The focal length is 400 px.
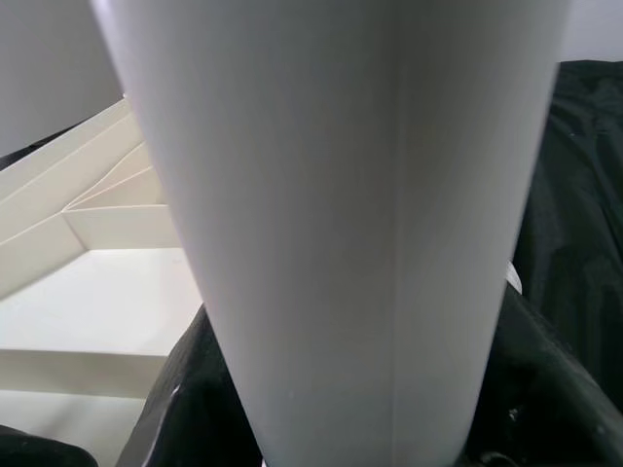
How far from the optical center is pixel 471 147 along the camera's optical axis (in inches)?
2.07

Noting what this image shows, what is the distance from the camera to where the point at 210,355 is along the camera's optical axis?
0.062m

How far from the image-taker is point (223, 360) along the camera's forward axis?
0.062 metres

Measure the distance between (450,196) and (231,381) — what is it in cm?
4.3

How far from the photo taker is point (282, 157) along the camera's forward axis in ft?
0.176

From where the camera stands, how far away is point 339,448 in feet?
0.195

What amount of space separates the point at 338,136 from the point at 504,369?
42 mm

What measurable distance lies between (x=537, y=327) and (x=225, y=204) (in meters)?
0.054

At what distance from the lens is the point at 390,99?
0.160 feet

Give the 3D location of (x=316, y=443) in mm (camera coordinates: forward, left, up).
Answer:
(60, -1, -33)

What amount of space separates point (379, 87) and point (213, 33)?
21mm

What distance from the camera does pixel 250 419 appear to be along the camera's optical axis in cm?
6.1

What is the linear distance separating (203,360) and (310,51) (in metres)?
0.047

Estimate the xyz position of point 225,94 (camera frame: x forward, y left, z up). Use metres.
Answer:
(0.051, 0.011, 0.018)

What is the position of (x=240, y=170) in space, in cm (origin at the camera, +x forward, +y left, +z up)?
(5.6, 1.0, 0.8)

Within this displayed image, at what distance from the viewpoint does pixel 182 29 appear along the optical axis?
4.7 cm

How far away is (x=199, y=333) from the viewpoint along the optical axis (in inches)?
2.67

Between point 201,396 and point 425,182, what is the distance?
4.5 cm
